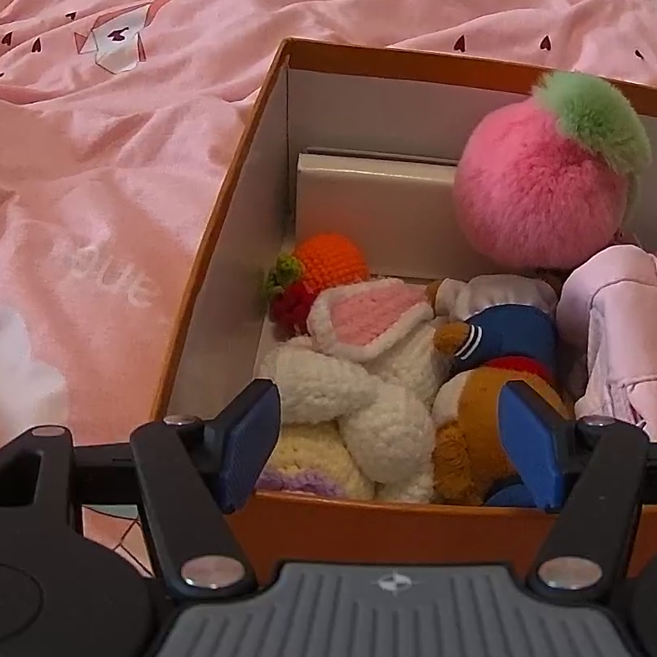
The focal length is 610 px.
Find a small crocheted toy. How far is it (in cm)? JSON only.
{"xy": [324, 262], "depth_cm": 28.6}
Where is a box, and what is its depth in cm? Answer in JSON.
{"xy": [379, 123], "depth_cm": 30.8}
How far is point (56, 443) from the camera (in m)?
0.086
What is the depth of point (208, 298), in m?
0.187
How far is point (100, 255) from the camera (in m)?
0.267
